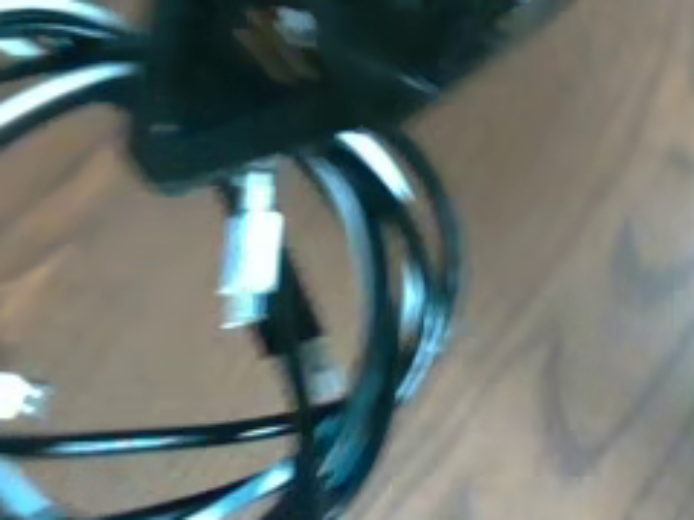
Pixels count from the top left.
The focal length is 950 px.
Please report the distance between the lens and the spot at 68,257. Give it in cm. No need to be exact. Return JSON.

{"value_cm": 36}

Now determine: the spot at 169,396 or the spot at 614,262, which is farther from the camera? Return JSON.

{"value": "spot at 614,262"}

Find the distance between the spot at 105,129 and the camera. Give it in cm. No need to be exact. Return JSON.

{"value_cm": 39}

When you look at this photo, can you tell me which of the two, the spot at 254,1 or the spot at 30,355, is positioned farther away from the camera that took it? Return JSON.

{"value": "spot at 30,355"}

If you stretched a string from the spot at 105,129 straight to the spot at 169,396, how long would it be, in cm? No need to be exact. Return JSON.

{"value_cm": 12}

How far off is the spot at 204,201 from whoever took this picture, in cm? No need to be exact. Return JSON.

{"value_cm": 39}

Find the real distance, not the image one, between the spot at 68,257 and the spot at 614,262. Give it in cm. No need to be exact. Return JSON.

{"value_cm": 26}

